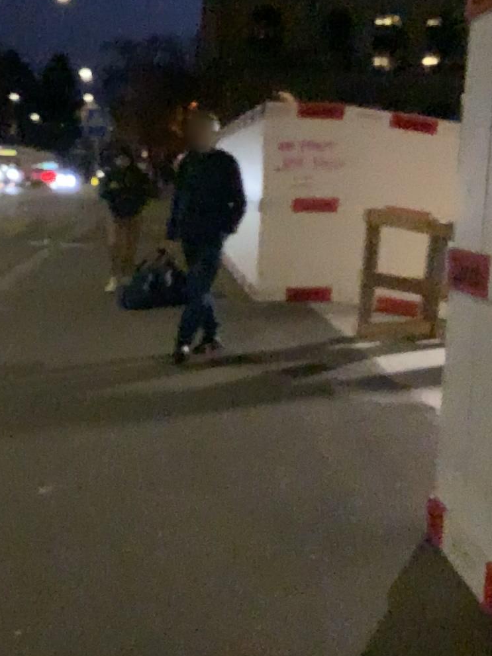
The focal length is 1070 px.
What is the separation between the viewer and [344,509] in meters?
4.40

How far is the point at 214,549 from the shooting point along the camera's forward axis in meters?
3.90

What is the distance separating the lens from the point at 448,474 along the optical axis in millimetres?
3777

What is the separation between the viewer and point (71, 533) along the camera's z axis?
157 inches

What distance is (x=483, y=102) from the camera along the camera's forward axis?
3.52 m

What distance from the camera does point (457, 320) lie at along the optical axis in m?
3.73

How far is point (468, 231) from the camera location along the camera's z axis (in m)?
3.62
